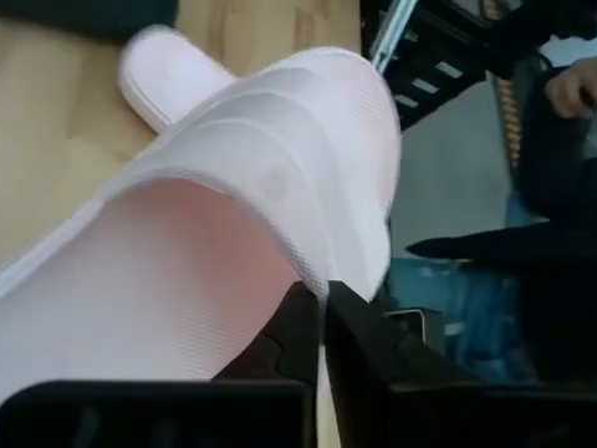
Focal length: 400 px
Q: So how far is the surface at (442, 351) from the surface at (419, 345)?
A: 29.8 centimeters
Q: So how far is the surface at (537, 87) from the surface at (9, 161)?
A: 66.0 centimeters
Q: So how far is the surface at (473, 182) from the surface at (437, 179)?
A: 22.5 centimeters
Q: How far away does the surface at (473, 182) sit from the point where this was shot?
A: 179.8 centimeters
